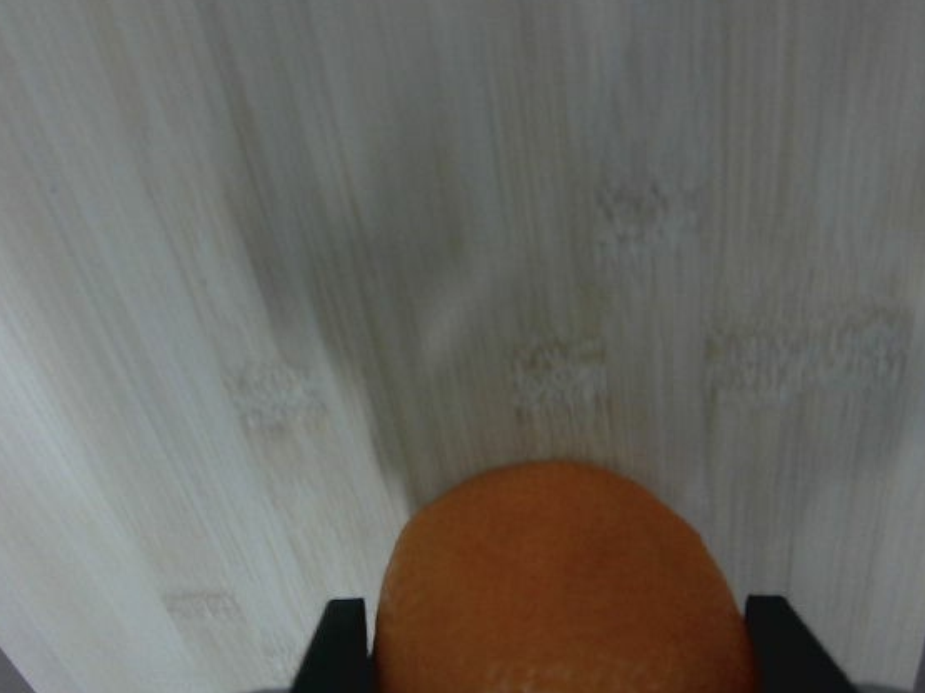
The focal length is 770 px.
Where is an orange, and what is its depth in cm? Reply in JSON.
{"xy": [559, 615], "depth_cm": 11.9}
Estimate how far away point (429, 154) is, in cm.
12.8
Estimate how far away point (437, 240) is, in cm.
13.7
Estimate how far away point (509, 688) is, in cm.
11.3
